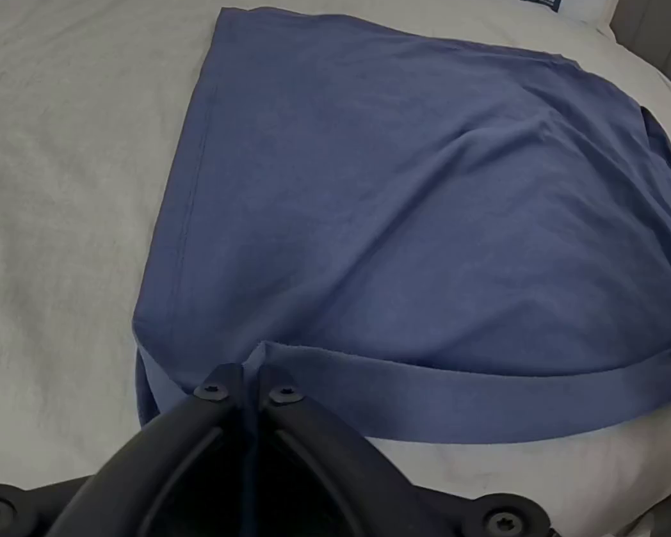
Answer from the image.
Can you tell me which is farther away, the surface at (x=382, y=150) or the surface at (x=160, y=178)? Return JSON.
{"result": "surface at (x=382, y=150)"}
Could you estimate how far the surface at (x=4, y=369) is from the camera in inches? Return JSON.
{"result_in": 5.0}
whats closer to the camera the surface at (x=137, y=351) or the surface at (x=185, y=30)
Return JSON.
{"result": "surface at (x=137, y=351)"}
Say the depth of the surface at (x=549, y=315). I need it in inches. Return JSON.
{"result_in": 8.5}
